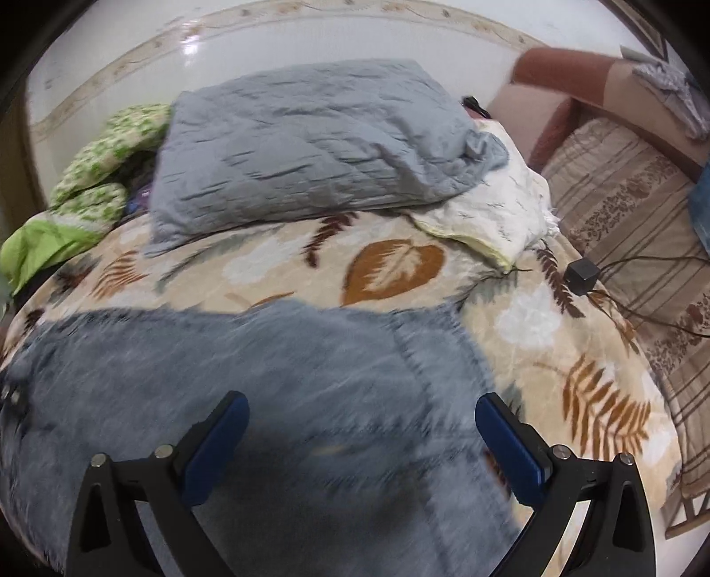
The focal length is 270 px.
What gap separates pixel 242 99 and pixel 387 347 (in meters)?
0.53

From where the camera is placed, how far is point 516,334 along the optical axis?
27.1cm

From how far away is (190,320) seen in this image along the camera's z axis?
281mm

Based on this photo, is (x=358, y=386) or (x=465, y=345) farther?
(x=465, y=345)

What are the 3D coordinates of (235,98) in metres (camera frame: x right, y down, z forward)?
(-0.243, -0.421, 0.371)

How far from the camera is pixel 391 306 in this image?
30.6 cm

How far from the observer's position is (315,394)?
183 millimetres

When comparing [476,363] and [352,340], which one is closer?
[476,363]

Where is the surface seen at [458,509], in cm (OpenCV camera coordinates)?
(6.8, 13.5, 14.3)

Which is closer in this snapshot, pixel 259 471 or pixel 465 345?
pixel 259 471

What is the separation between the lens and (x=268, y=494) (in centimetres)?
14.4

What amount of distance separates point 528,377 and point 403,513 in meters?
0.18

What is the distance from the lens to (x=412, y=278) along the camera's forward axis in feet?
1.13

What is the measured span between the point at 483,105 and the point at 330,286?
883 mm

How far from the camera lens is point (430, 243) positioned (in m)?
0.40

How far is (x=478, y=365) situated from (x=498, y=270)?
0.19 meters

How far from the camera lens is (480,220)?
1.192 feet
